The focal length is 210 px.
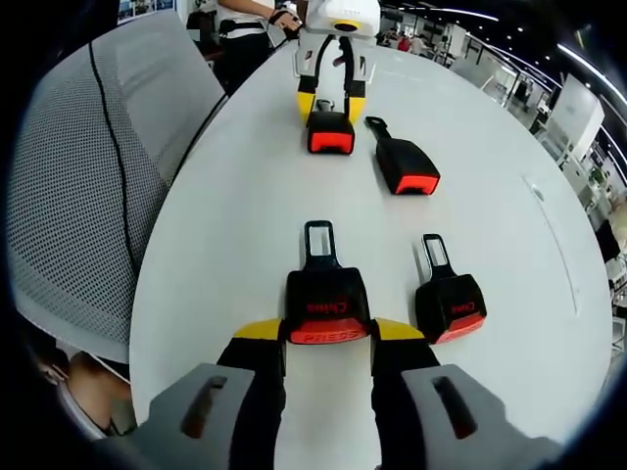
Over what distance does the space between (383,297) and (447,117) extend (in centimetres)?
41.1

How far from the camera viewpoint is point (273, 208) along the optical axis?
0.594ft

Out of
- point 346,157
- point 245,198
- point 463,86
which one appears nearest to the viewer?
point 245,198

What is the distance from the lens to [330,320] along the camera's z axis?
0.109 meters

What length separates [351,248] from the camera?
0.164 m

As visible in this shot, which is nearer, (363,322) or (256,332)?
(256,332)

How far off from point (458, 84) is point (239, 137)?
96.7 centimetres

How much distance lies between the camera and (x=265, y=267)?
15.1 centimetres

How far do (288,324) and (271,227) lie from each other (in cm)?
8.5

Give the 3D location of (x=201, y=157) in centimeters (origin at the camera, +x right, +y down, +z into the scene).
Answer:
(-15.1, -9.6, 22.0)

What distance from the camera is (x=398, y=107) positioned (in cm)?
32.5

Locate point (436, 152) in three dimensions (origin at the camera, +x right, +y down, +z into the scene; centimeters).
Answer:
(16.8, -11.8, 25.3)

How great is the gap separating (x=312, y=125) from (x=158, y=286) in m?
0.217

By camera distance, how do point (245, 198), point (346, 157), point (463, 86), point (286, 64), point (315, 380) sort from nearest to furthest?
1. point (315, 380)
2. point (245, 198)
3. point (346, 157)
4. point (286, 64)
5. point (463, 86)

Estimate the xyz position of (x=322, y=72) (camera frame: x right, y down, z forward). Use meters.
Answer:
(0.006, -0.421, 0.427)

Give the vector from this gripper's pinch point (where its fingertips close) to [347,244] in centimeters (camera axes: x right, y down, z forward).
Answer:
(1.7, -5.3, 4.0)

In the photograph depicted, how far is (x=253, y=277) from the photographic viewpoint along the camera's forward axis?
14.6 centimetres

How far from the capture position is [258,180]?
0.650 feet

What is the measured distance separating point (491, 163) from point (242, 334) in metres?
0.426

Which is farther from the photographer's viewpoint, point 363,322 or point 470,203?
point 470,203

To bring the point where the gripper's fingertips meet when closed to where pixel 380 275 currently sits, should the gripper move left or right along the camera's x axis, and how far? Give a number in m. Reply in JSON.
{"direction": "right", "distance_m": 0.042}

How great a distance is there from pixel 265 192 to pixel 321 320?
131mm

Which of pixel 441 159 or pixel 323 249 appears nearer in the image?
pixel 323 249

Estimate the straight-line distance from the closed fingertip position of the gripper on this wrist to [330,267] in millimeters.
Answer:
43

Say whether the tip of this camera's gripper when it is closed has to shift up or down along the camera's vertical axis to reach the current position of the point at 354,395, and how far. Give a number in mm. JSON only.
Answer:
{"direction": "down", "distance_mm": 44}

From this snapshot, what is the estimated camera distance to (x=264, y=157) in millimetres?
219

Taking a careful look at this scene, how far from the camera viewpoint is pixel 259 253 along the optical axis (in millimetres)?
157
